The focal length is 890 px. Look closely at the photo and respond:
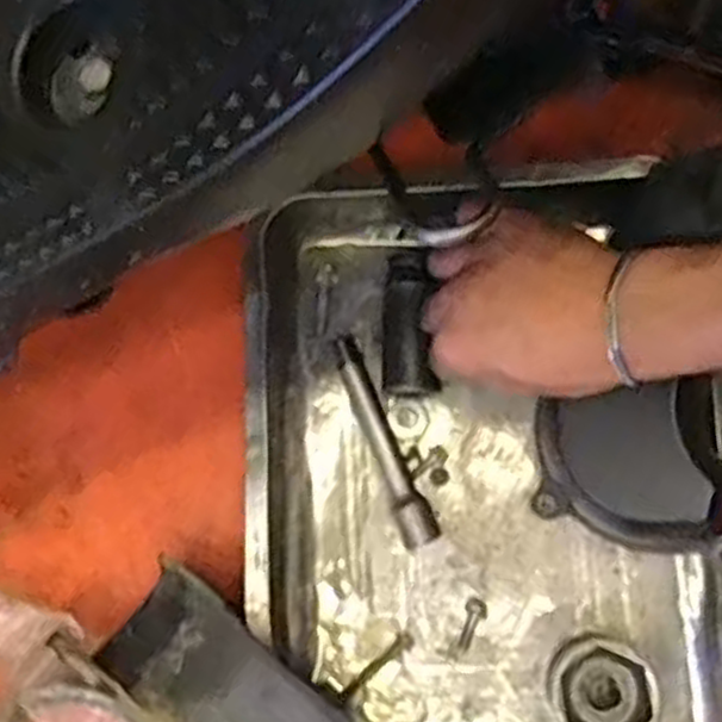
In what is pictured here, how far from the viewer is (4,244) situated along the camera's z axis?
23.4 centimetres

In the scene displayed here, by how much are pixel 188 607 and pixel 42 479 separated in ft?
0.404

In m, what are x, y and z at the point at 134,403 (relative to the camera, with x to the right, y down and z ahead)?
(-0.134, 0.025, 0.530)

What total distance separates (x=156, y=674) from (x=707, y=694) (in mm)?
285

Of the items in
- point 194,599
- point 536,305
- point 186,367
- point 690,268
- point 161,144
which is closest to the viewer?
point 161,144

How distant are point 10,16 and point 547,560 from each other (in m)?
0.382

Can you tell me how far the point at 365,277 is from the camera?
1.707 ft

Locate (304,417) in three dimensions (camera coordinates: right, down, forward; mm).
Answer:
(-32, 32, 505)

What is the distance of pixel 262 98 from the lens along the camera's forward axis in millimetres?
201

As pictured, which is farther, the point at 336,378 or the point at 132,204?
the point at 336,378

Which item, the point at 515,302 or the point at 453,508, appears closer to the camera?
the point at 515,302

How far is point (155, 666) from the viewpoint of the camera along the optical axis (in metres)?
0.457

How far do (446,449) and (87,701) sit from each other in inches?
8.93

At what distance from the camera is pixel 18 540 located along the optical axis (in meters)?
0.513

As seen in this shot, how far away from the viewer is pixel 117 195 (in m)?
0.224

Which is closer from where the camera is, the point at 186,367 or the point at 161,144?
the point at 161,144

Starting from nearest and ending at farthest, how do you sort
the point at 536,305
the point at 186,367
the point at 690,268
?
the point at 690,268 → the point at 536,305 → the point at 186,367

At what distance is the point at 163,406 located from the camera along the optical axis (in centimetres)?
53.0

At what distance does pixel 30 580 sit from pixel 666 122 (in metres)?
0.456

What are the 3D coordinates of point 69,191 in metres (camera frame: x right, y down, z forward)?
(-0.075, -0.043, 0.229)

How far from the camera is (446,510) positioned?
0.498 meters

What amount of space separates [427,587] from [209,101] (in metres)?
0.346

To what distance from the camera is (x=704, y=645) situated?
1.551 ft
